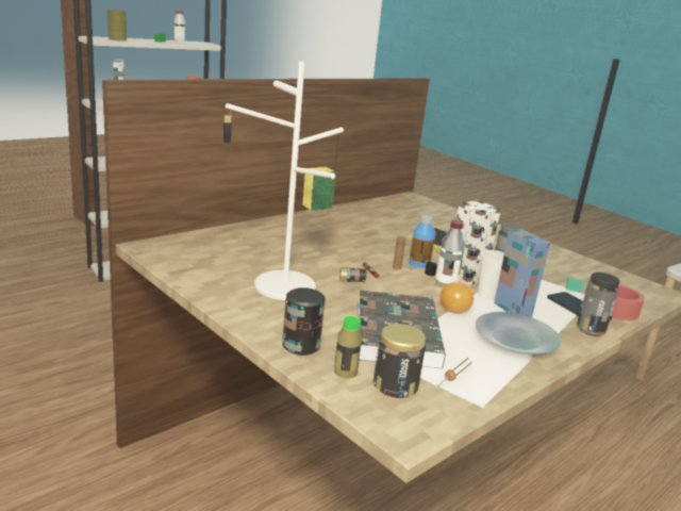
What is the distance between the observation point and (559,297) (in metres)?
1.54

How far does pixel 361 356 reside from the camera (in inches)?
47.01

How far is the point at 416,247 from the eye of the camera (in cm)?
162.9

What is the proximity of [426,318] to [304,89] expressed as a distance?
83.9cm

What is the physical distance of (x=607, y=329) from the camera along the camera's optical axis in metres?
1.39

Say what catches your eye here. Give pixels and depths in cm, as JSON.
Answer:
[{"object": "cup", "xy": [490, 274], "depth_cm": 147.4}, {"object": "box", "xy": [476, 236], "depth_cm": 152.1}, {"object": "book", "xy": [399, 311], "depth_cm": 132.6}, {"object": "screwdriver", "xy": [457, 369], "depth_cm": 115.7}]

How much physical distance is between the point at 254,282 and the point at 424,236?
1.488 ft

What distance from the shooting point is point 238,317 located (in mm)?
1303

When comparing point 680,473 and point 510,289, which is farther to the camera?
point 680,473

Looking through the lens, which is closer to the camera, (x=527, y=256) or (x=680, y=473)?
(x=527, y=256)

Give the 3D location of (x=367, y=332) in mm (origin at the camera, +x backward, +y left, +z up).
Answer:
(-1228, -52, -149)

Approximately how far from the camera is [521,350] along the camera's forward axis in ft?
4.16

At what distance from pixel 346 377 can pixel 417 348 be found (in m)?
0.15

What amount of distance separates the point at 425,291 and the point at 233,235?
0.55 m

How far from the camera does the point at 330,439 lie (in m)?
1.95

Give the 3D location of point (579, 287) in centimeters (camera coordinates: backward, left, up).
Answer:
(-159.2, -59.8, -8.1)

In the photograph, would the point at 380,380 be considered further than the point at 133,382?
No

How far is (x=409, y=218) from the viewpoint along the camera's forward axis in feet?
6.60
